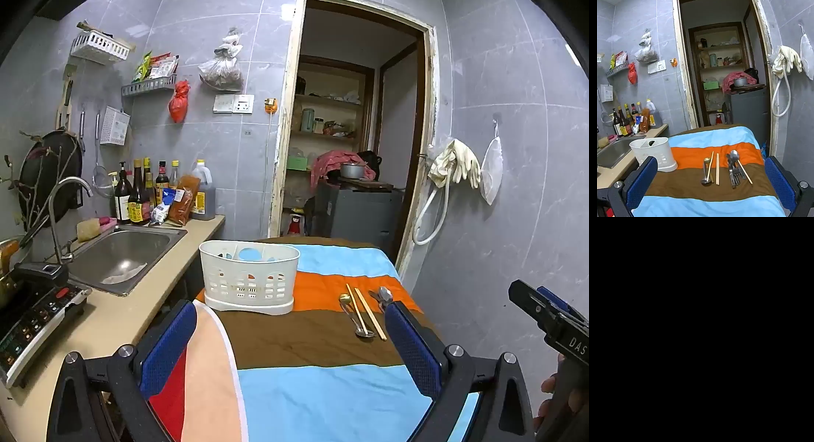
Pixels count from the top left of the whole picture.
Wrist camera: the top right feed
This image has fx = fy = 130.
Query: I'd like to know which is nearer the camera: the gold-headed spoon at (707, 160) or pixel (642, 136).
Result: the gold-headed spoon at (707, 160)
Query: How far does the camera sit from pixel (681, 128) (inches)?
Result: 42.7 in
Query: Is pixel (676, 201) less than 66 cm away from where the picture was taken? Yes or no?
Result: yes
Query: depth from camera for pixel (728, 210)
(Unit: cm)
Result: 23.4 cm
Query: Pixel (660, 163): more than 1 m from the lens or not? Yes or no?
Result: no
